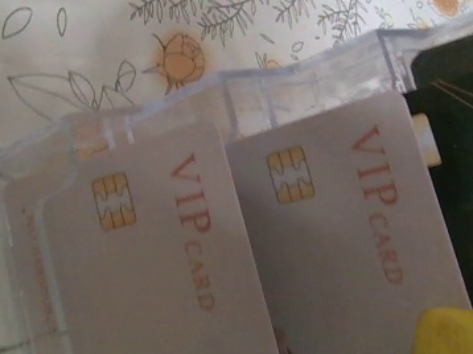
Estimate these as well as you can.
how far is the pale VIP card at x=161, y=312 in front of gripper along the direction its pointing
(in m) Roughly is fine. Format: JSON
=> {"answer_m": 0.01}
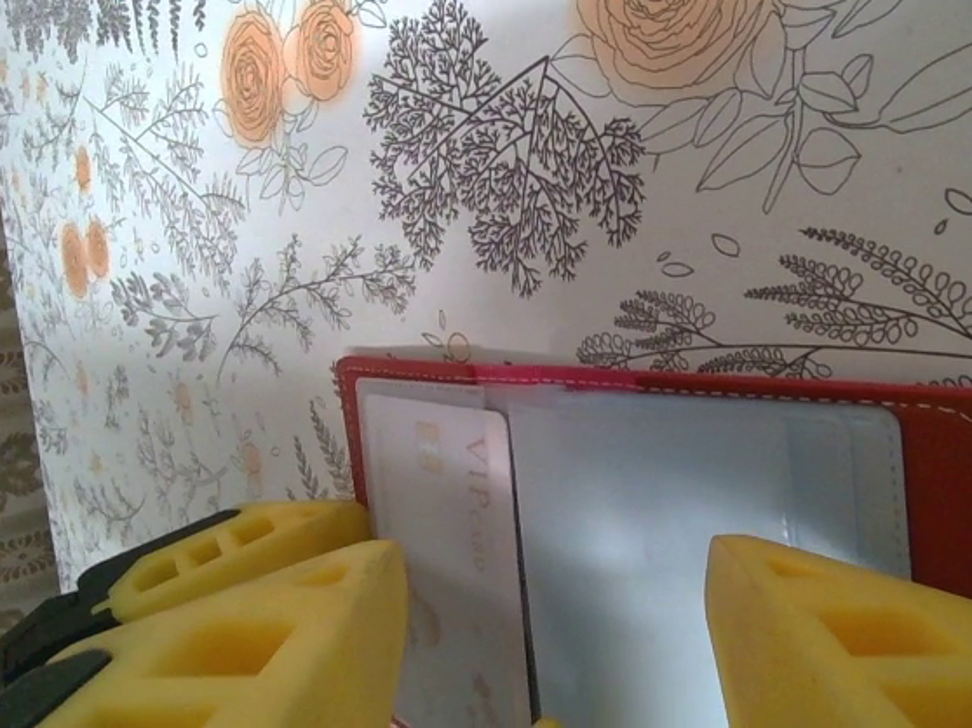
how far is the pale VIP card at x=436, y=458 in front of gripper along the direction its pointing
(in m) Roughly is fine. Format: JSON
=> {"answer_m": 0.06}
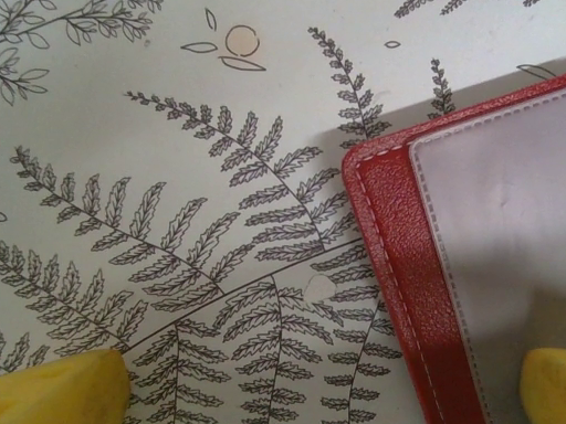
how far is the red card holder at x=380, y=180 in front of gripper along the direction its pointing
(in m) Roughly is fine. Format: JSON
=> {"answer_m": 0.02}
